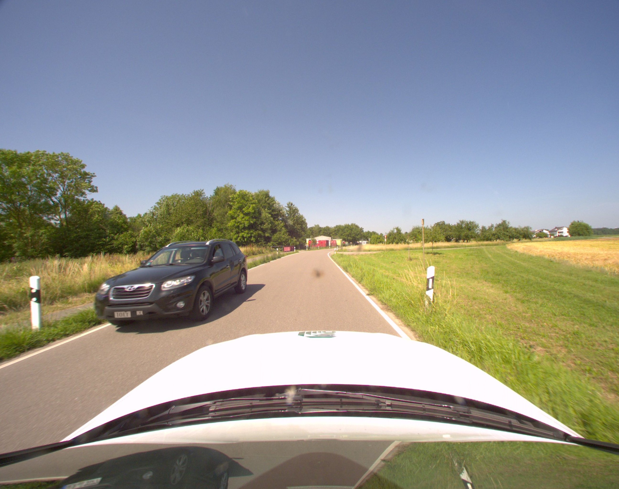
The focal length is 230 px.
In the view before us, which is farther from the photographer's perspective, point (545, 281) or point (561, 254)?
point (561, 254)

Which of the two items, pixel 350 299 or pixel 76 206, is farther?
pixel 76 206

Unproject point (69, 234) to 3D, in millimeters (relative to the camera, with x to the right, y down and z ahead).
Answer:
(-36241, -1257, 34380)

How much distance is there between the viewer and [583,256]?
1730cm

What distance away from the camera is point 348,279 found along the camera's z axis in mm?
9786

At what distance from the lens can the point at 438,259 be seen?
95.4 feet

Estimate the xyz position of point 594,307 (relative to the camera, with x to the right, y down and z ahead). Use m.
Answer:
(8.26, 1.88, 6.81)

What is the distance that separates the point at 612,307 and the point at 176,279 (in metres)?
11.6

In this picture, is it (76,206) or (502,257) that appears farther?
(76,206)

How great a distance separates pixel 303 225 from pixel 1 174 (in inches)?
1966

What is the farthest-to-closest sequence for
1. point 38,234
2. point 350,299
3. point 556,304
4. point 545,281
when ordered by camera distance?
point 38,234
point 545,281
point 556,304
point 350,299

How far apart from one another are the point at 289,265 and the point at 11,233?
42.0 metres

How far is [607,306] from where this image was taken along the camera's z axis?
682cm

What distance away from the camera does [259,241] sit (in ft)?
152

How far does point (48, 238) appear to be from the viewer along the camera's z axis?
1192 inches

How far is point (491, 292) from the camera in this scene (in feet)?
30.1

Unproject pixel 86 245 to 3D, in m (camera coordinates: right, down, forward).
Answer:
(-32.81, 0.29, 33.45)

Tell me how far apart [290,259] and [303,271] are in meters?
11.6

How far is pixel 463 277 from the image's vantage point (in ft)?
44.0

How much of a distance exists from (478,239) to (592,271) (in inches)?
3045

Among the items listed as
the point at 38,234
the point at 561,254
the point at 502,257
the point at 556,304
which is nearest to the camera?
the point at 556,304

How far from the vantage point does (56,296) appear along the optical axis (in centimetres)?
806

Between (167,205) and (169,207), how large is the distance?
840 millimetres
